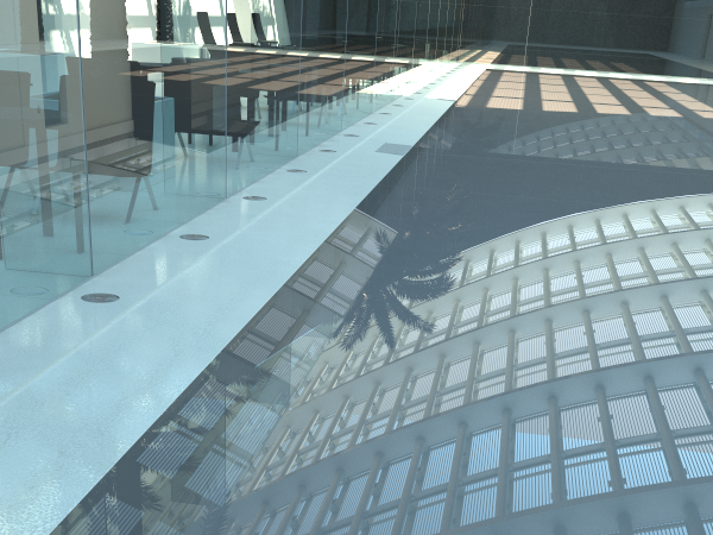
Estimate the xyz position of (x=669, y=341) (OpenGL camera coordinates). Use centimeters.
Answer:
(165, -39, -553)

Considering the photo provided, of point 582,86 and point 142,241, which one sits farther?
point 582,86

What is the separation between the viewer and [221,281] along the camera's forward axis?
6157 mm

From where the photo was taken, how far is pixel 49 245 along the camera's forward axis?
5.35m

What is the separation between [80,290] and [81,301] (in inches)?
8.6

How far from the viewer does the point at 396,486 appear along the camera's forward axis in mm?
3512

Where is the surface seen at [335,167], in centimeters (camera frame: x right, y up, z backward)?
(-21, 98, -1106)

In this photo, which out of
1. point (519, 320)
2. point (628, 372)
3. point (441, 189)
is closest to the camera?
point (628, 372)

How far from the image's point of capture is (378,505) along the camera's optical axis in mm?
3353

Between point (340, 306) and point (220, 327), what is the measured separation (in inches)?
32.5

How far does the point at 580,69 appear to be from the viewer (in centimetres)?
3675

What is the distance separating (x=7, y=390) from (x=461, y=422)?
181 centimetres

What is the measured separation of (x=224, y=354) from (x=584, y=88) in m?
24.4

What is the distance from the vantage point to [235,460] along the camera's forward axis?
12.0 feet

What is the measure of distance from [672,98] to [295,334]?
22.9 meters

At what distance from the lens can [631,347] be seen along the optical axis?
537cm

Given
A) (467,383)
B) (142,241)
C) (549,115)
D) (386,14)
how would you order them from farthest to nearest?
(549,115)
(386,14)
(142,241)
(467,383)

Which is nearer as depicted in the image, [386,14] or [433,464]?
[433,464]

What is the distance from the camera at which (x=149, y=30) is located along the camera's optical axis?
6.70m

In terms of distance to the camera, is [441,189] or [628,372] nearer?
[628,372]

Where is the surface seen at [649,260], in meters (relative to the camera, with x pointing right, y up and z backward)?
(2.06, 0.04, -7.55)

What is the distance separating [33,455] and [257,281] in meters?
2.80

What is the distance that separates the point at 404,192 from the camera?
9922 millimetres
